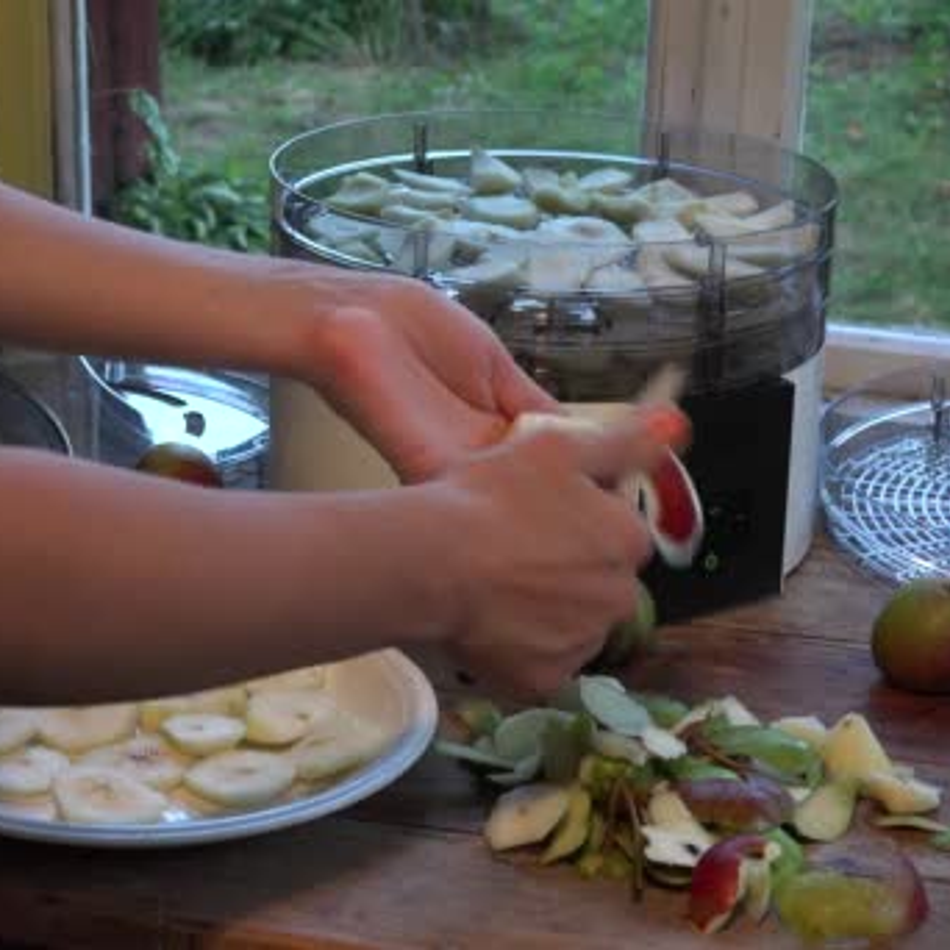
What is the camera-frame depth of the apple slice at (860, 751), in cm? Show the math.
Opposite edges: (844, 714), (879, 773)
Physical size across the view ≈ 4.0 cm
Apparent size = √((879 - 844)² + (773 - 714)²) = 69 px
Focal length ≈ 2220 px
Depth = focal length × physical size / apparent size = 2220 × 4.0 / 69 = 128.7 cm
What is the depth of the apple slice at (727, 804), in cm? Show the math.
Opposite edges: (679, 795), (793, 801)
Physical size across the view ≈ 6.2 cm
Apparent size = √((793 - 679)² + (801 - 795)²) = 114 px
Depth = focal length × physical size / apparent size = 2220 × 6.2 / 114 = 120.7 cm
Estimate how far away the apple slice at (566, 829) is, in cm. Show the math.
Opposite edges: (582, 786), (548, 863)
Physical size across the view ≈ 4.5 cm
Apparent size = √((582 - 548)² + (863 - 786)²) = 84 px
Depth = focal length × physical size / apparent size = 2220 × 4.5 / 84 = 118.9 cm
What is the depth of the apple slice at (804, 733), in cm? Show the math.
Opposite edges: (772, 721), (822, 747)
Physical size across the view ≈ 3.3 cm
Apparent size = √((822 - 772)² + (747 - 721)²) = 56 px
Depth = focal length × physical size / apparent size = 2220 × 3.3 / 56 = 130.8 cm
